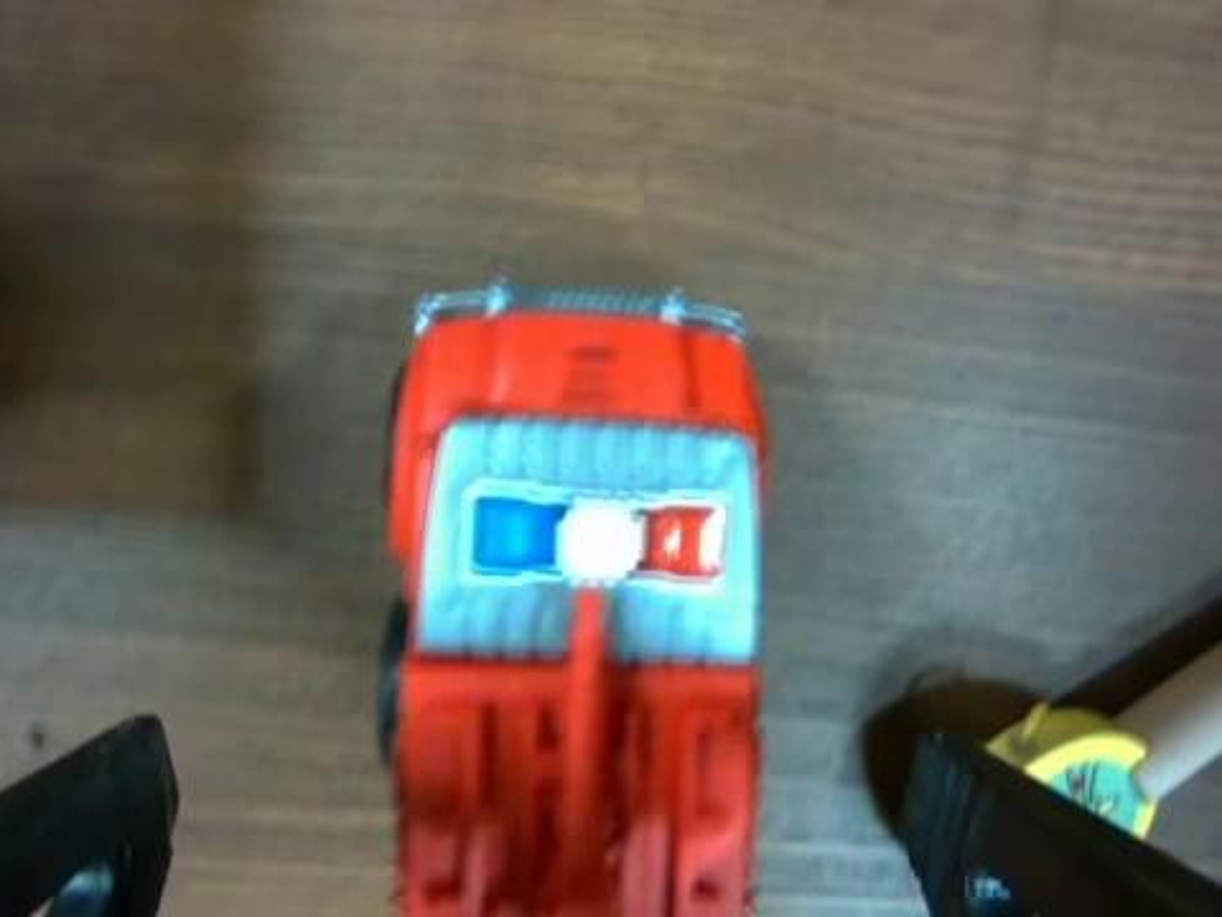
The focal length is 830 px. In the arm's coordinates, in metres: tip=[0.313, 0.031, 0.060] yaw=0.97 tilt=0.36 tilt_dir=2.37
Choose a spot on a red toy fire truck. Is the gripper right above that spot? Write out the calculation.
Red toy fire truck: at (576, 640)
Spot straight below the gripper: (553, 759)
Gap right in the picture ≈ 0.003 m
Gap up in the picture ≈ 0.014 m
Picture right, in the arm's axes = (cos(yaw), sin(yaw)) = (cos(0.97), sin(0.97)) = (0.565, 0.825)
Picture up, in the arm's axes = (-sin(yaw), cos(yaw)) = (-0.825, 0.565)
Move = gap right · picture right + gap up · picture up = 0.003 · (0.565, 0.825) + 0.014 · (-0.825, 0.565) = (-0.010, 0.010) m
Target = tip + move = (0.313, 0.031) + (-0.010, 0.010) = (0.303, 0.041) m
Distance to move = √((-0.010)² + 0.010²) = 0.014 m
Lined up (within 0.02 m)? 0.014 < 0.02, so yes
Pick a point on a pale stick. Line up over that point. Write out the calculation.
Pale stick: at (1187, 714)
Spot straight below the gripper: (553, 759)
Gap right in the picture ≈ 0.127 m
Gap up in the picture ≈ -0.019 m, after correcting for the viewing angle (in raw pixels, the point is above the landing spot)
Picture right, in the arm's axes = (cos(yaw), sin(yaw)) = (cos(0.97), sin(0.97)) = (0.565, 0.825)
Picture up, in the arm's axes = (-sin(yaw), cos(yaw)) = (-0.825, 0.565)
Move = gap right · picture right + gap up · picture up = 0.127 · (0.565, 0.825) + (-0.019) · (-0.825, 0.565) = (0.087, 0.094) m
Target = tip + move = (0.313, 0.031) + (0.087, 0.094) = (0.400, 0.125) m
Distance to move = √(0.087² + 0.094²) = 0.128 m
Lined up before the move (within 0.02 m)? 0.128 ≥ 0.02, so no
